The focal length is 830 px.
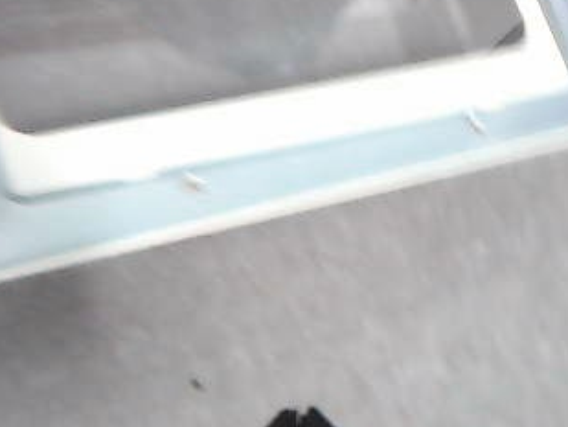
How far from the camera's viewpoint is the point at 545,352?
0.362 m

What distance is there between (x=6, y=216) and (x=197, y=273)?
84 mm

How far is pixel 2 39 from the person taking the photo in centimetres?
31.0

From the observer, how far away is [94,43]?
0.324 metres

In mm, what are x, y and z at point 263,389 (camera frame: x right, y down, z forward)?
(-7, 65, 304)

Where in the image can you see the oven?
(232,102)

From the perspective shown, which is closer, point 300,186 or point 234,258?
point 300,186

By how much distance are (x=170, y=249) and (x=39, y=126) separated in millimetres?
64

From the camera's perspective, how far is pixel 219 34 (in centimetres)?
34.8

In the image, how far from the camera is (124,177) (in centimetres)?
26.2

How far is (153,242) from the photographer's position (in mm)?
260

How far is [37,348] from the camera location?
0.278 metres

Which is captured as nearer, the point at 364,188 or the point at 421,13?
the point at 364,188

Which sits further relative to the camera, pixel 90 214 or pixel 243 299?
pixel 243 299

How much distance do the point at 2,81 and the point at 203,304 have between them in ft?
0.350

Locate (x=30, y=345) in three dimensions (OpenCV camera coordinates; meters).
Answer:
(-0.084, 0.044, 0.277)

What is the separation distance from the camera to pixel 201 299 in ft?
1.005
